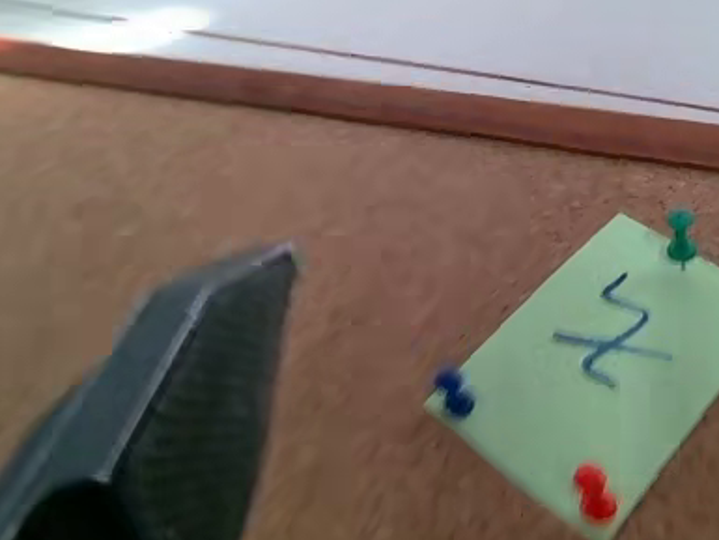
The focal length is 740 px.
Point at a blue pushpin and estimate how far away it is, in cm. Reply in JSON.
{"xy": [460, 402], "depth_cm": 17.1}
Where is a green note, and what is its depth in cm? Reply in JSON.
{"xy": [542, 421], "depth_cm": 16.9}
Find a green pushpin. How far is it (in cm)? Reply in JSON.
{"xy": [680, 253], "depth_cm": 19.3}
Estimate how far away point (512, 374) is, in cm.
17.7
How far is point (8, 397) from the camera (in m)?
0.187
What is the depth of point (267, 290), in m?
0.086
